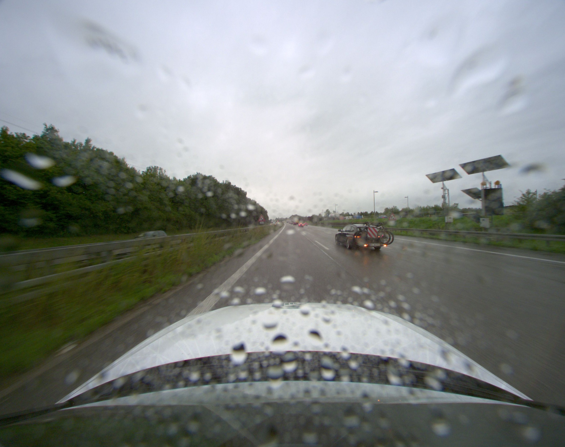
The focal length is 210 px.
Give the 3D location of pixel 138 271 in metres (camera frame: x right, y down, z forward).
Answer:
(-3.32, 1.10, 4.76)

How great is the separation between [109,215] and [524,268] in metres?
41.8

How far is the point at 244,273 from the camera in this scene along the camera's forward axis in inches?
258

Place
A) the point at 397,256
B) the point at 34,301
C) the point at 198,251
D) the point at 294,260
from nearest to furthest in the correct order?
1. the point at 34,301
2. the point at 198,251
3. the point at 294,260
4. the point at 397,256

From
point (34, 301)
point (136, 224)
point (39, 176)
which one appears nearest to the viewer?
point (34, 301)

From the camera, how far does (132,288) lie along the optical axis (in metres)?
4.39

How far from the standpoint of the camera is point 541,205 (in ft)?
49.9

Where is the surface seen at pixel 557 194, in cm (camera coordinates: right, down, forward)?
(1737, -173, 1354)

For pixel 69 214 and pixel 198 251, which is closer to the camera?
pixel 198 251

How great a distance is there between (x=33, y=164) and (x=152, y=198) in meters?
24.4

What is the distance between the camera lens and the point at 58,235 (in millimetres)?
24966

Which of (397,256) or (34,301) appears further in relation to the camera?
(397,256)

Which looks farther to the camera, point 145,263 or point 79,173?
point 79,173

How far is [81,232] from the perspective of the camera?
27990 millimetres

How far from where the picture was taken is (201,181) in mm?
73035

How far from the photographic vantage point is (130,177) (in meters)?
36.8

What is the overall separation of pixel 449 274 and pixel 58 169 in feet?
125

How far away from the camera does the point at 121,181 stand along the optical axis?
3451cm

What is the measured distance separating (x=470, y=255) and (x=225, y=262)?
35.0 ft

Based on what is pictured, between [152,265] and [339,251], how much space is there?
8.22m

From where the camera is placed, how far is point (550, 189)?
15357 millimetres

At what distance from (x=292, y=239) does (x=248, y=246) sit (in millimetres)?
5516

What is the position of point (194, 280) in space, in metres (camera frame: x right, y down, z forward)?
(-2.52, 1.57, 5.76)
